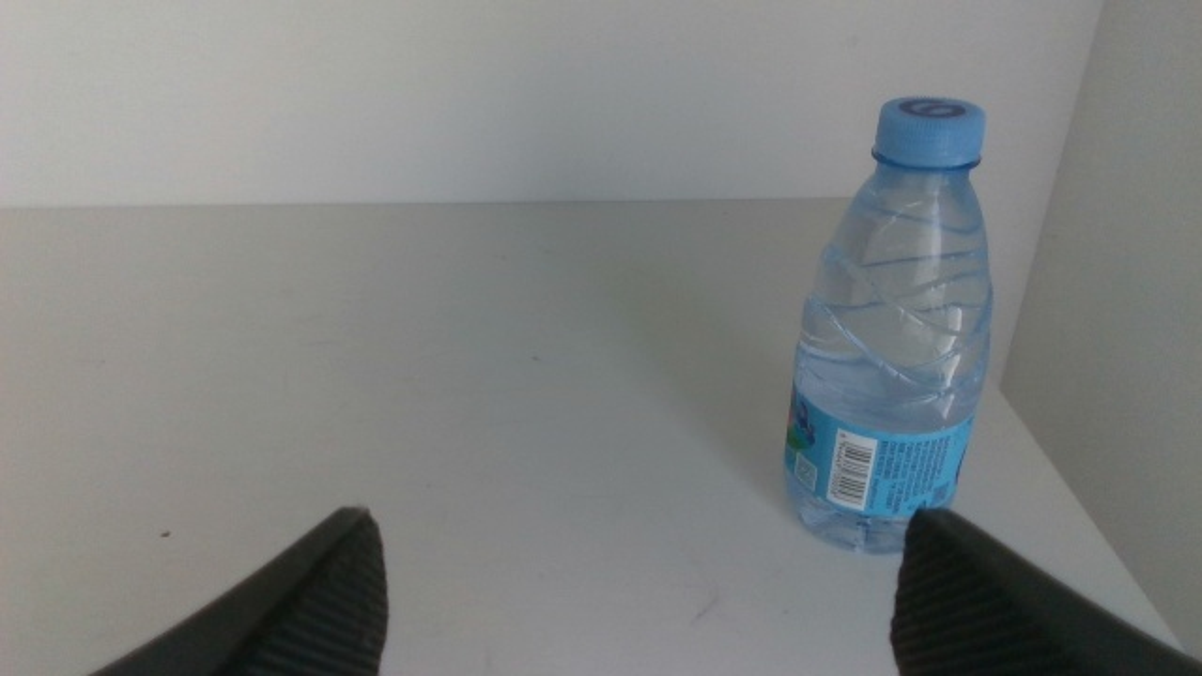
In a horizontally flipped, selfie-style version of this photo, is the bottle near (898, 303) on the left or right?
Answer:
Left
Is it a mistake to try to cover the blue cap near (928, 128) with a cloth cut exactly to the outline of the bottle near (898, 303)?
Answer:
No
If the two vertical halves of the frame changed places, would the bottle near (898, 303) be found to the left of the centre line?
Answer:
Yes
If a spotlight crossed the photo starting at the left edge, would it light the blue cap near (928, 128) after or before lighting the centre?
Answer:
After
